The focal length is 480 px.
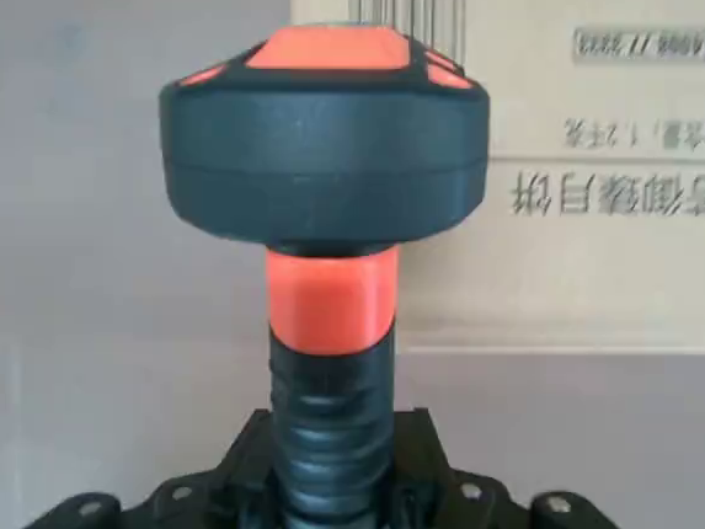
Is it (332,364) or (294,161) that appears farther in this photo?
(332,364)

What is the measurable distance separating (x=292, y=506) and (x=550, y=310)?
0.161m

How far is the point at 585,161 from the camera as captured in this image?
214 millimetres

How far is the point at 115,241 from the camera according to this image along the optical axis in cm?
47.7

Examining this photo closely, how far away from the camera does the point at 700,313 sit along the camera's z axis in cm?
21.6

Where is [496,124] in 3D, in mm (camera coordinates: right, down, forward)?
(66, -64, 216)

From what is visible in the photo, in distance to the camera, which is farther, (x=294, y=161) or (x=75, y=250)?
(x=75, y=250)

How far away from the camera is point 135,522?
9.6 cm

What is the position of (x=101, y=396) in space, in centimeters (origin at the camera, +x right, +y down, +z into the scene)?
(-25.7, 13.6, 49.3)

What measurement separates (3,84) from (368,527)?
21.48 inches

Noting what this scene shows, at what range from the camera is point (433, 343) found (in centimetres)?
22.9

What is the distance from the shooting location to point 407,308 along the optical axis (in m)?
0.229

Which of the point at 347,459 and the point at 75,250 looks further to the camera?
the point at 75,250

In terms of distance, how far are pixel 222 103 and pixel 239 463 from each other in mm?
82

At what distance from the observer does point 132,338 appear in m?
0.485

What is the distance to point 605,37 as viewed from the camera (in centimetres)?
20.8

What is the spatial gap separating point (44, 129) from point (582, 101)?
47.9cm

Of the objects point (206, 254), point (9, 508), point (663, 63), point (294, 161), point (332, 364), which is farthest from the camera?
point (9, 508)

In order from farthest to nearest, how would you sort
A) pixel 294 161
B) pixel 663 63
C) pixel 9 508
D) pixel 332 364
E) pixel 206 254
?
pixel 9 508, pixel 206 254, pixel 663 63, pixel 332 364, pixel 294 161

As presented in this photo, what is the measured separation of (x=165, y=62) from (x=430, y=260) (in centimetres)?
36.7

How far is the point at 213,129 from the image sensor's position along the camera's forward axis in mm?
74

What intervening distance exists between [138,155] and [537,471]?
20.01 inches

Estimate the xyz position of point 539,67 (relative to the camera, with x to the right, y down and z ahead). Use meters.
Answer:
(0.084, -0.089, 0.213)
